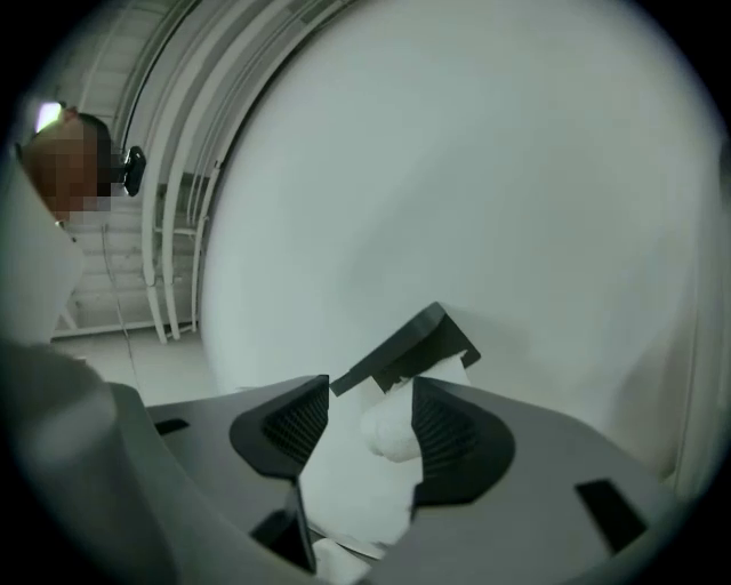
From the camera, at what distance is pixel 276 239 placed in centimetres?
42.5

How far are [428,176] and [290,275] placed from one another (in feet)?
1.159

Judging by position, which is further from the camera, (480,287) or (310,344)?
(310,344)

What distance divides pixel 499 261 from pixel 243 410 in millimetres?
270

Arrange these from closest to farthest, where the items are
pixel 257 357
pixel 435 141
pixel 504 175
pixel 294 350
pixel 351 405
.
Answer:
1. pixel 504 175
2. pixel 435 141
3. pixel 351 405
4. pixel 294 350
5. pixel 257 357

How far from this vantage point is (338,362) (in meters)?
0.325

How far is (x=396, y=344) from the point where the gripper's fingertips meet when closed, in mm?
64

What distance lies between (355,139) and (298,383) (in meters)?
0.412

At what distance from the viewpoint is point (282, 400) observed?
69 mm

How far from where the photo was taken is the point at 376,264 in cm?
27.4

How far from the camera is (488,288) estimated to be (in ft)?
0.642

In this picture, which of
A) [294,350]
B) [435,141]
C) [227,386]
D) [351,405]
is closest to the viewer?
[435,141]

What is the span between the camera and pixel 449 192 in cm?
21.1

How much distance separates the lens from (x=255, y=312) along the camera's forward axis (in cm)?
51.5

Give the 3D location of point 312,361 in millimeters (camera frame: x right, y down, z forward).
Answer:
(-127, 161, 367)

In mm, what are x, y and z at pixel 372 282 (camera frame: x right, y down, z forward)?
(8, -13, 278)

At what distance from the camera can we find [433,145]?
0.701 ft

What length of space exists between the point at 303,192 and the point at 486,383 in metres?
0.512

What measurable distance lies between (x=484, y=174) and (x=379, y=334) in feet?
0.939

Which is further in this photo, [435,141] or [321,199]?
[321,199]

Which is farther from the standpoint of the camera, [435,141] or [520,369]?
[435,141]

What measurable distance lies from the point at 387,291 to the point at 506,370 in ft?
0.673

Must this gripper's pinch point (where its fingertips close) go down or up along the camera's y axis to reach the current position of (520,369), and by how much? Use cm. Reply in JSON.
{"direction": "down", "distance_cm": 5.1}

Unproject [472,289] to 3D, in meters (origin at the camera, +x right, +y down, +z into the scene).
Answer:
(0.137, -0.002, 0.206)

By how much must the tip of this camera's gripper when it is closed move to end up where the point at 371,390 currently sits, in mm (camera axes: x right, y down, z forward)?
(13, 127, 181)

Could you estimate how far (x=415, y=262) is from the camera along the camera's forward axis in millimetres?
242

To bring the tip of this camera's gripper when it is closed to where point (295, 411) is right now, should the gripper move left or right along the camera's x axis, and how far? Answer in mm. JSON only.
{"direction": "left", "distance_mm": 30}
